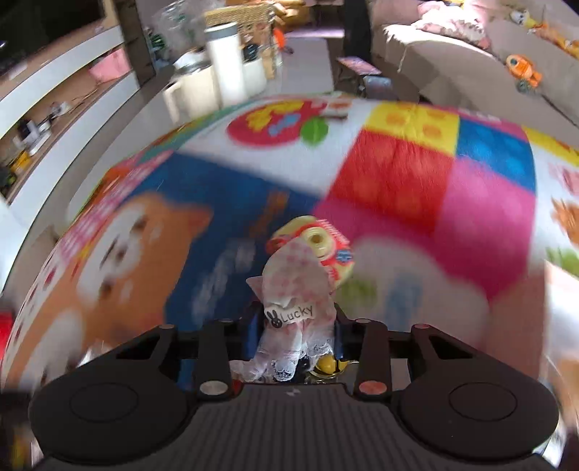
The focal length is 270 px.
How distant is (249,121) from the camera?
30.3 centimetres

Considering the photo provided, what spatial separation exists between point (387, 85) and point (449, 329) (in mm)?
1186

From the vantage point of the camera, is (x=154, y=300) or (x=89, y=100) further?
(x=89, y=100)

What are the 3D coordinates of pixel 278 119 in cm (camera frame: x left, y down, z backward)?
(1.8, -14.8, -29.4)

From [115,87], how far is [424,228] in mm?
2535

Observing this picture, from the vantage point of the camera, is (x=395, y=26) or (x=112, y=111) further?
(x=112, y=111)

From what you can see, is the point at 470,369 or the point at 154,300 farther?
the point at 154,300

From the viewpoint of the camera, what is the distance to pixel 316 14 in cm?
260.7

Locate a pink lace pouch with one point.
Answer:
(295, 308)

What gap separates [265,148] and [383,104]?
0.153m

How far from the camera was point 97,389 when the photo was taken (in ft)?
0.146

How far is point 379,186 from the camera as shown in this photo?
8.78 inches

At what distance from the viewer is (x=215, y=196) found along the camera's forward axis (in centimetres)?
23.4

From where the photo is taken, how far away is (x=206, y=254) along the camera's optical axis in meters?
0.200

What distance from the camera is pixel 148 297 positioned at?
18.1 cm

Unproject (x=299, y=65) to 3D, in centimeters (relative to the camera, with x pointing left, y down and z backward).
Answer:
(-1.9, -58.9, -74.8)

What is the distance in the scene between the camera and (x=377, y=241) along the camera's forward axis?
0.642 ft

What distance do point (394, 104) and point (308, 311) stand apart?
279mm
